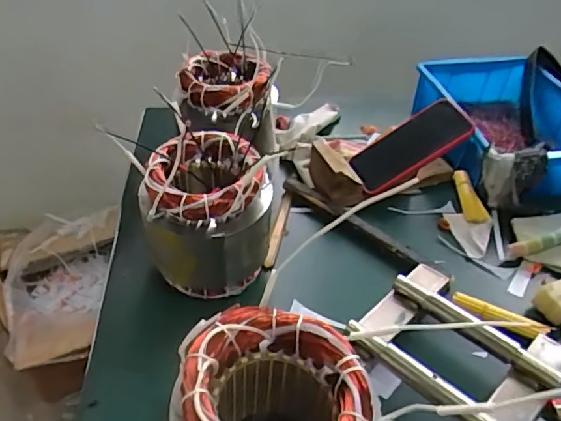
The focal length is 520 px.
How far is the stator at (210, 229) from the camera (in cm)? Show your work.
Edges: (206, 130), (206, 299)
Real size: about 19.9 cm
Size in the image = 299 - 130 = 169 px
Distance from the camera = focal length * real size / size in the image = 520 * 19.9 / 169 = 61.2 cm
